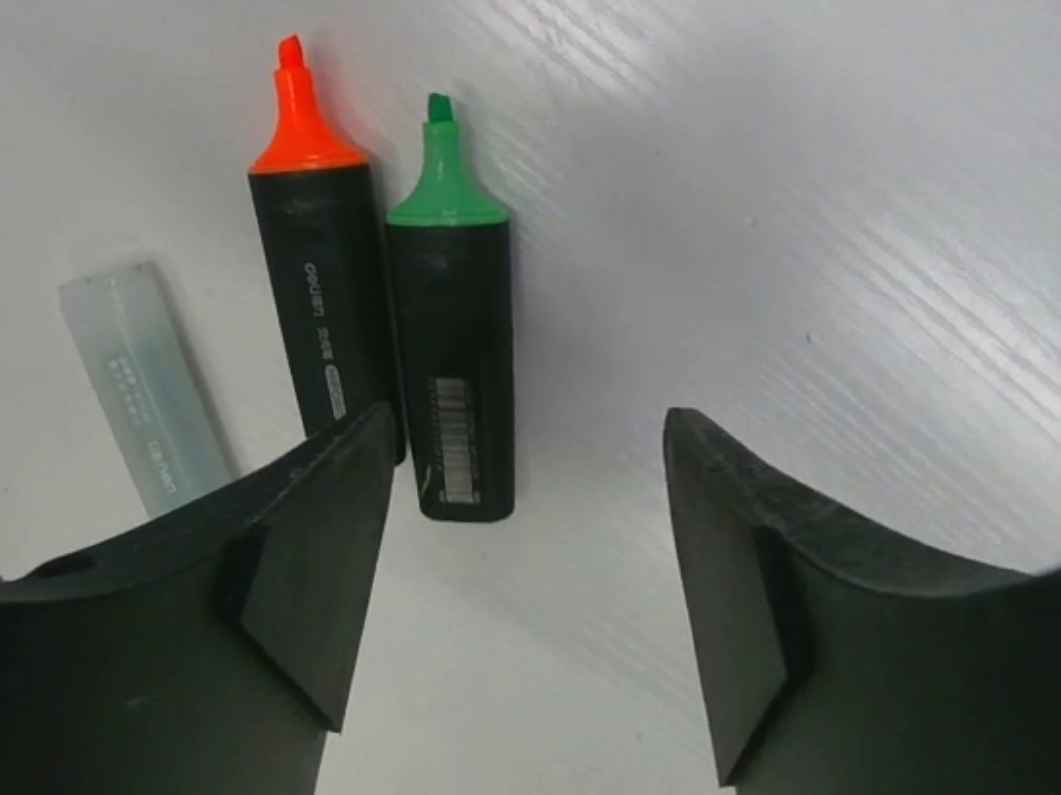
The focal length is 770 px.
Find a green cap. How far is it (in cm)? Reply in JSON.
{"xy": [445, 199], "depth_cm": 16.3}
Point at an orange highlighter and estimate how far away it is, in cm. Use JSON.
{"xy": [311, 182], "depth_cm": 16.1}
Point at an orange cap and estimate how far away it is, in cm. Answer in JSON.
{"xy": [307, 143], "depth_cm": 16.2}
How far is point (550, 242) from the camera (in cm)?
17.4
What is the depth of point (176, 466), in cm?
19.0
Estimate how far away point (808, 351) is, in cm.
17.3
